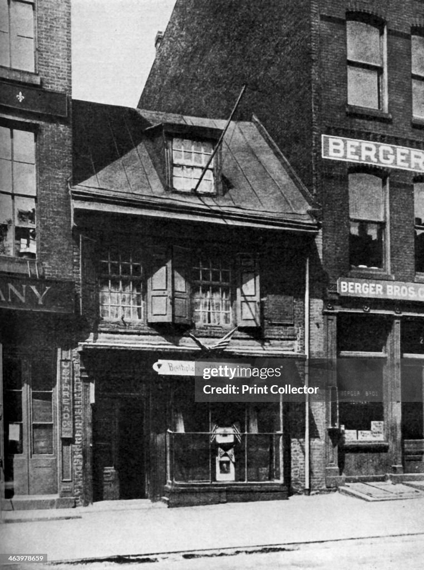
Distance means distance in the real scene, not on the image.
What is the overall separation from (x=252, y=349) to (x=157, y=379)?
6.05 ft

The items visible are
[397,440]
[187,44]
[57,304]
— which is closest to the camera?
[57,304]

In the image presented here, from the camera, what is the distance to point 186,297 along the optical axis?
14023 mm

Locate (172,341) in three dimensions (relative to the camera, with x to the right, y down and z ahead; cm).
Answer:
(-69, 98, 1388)

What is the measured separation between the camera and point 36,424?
42.0 feet

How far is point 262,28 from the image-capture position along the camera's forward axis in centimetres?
1727

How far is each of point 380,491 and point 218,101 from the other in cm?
967

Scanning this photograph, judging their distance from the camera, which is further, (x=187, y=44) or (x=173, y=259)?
(x=187, y=44)

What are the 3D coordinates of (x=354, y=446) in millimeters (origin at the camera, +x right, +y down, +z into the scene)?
(2753, 3118, 15359)

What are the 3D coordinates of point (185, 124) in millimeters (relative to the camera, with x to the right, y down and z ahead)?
(-499, -2956, 14711)

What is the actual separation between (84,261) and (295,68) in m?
6.22

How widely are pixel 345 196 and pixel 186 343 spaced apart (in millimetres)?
4491

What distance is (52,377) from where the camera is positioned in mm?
13023

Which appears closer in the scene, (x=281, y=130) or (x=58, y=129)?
(x=58, y=129)

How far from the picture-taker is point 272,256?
48.7ft

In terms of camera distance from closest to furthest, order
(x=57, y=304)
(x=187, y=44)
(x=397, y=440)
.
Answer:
(x=57, y=304) → (x=397, y=440) → (x=187, y=44)

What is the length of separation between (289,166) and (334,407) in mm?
4895

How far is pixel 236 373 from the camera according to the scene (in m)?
14.0

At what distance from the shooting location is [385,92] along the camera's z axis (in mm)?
15859

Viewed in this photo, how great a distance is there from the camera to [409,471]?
1562cm

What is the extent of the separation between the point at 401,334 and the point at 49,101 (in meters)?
8.12

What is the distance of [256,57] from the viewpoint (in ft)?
57.4
